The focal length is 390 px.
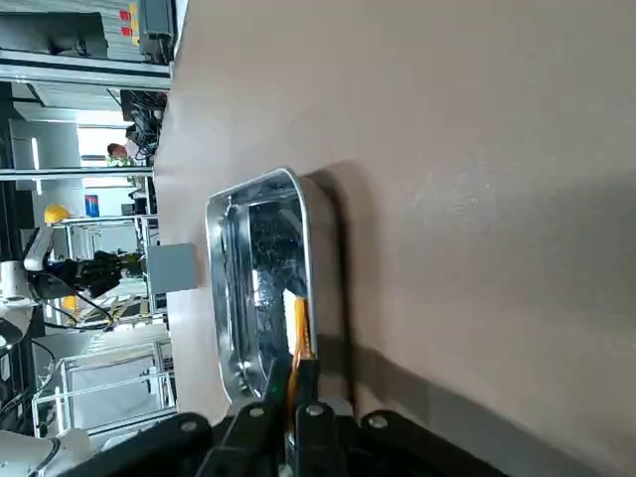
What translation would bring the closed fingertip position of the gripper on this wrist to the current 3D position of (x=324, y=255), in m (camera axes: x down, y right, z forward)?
(-0.047, 0.011, 0.022)

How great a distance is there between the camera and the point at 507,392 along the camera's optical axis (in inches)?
4.27

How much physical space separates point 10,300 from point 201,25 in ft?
1.878

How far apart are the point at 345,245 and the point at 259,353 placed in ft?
0.676

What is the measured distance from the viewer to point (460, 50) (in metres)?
0.113

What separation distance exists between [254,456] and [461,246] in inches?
3.24

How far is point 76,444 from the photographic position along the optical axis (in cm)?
114.7

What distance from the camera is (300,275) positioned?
0.244 m

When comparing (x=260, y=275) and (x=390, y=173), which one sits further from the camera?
(x=260, y=275)

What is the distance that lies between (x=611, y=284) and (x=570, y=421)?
36 mm

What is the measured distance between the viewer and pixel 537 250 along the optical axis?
97mm

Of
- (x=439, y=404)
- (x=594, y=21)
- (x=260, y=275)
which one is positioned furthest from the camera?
(x=260, y=275)

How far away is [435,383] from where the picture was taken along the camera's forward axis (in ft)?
0.448

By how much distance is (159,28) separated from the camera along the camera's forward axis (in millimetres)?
754

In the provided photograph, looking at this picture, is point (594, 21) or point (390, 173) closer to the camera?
point (594, 21)

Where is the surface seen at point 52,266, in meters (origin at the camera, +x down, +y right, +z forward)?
(0.049, -0.495, 0.707)

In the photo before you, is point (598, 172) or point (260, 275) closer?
point (598, 172)

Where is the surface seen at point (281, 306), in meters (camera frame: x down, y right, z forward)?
(0.049, -0.028, 0.283)

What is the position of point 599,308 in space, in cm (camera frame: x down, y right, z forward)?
(1.5, 6.2, 8.4)

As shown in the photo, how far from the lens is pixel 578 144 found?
8.5cm

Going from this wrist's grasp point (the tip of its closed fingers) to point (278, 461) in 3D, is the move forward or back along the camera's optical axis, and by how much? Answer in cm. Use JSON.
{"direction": "back", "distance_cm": 4.3}

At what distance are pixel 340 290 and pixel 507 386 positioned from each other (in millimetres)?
92

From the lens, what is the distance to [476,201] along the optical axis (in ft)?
0.370

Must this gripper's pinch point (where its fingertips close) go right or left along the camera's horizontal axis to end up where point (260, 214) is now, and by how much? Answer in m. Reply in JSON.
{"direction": "left", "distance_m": 0.038}

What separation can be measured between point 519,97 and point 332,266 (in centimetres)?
10.7

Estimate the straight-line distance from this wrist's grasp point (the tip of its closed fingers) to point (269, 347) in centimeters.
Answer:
17.6

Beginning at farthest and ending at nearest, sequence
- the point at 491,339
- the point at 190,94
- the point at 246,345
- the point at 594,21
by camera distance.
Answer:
the point at 190,94 > the point at 246,345 > the point at 491,339 > the point at 594,21
